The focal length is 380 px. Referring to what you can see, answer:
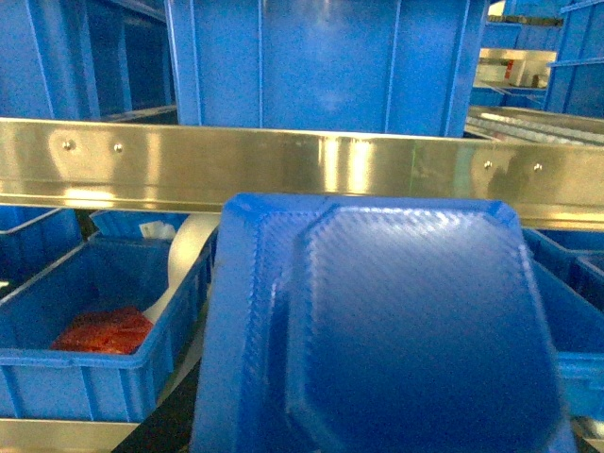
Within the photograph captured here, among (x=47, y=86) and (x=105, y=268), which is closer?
(x=47, y=86)

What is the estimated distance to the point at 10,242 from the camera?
1.10m

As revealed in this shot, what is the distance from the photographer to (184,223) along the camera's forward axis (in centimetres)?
103.6

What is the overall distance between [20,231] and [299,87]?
112.1 cm

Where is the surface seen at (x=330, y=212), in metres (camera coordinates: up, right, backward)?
(0.004, 0.004, -0.071)

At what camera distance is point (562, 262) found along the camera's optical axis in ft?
3.73

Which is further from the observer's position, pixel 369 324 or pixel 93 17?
pixel 93 17

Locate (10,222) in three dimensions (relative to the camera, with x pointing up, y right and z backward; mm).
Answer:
(45, -939, -1189)

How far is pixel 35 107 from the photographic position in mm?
423

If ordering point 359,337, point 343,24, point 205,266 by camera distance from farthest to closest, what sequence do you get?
1. point 205,266
2. point 343,24
3. point 359,337

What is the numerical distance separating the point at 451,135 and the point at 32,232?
4.142ft

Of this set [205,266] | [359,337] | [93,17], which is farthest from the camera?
[205,266]

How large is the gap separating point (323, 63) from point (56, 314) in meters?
0.88

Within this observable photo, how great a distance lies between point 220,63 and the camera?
0.39m

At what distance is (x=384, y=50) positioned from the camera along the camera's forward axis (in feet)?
1.25

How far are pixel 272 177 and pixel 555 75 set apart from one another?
114.9cm

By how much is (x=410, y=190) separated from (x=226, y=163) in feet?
0.67

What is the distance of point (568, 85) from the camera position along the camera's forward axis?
1131 millimetres

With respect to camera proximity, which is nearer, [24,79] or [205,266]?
[24,79]

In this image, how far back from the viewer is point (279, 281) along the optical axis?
7.4 cm

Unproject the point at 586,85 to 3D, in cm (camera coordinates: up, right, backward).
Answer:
(42.3, 76.9, -106.1)

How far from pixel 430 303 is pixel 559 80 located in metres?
1.43

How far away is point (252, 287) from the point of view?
73 millimetres
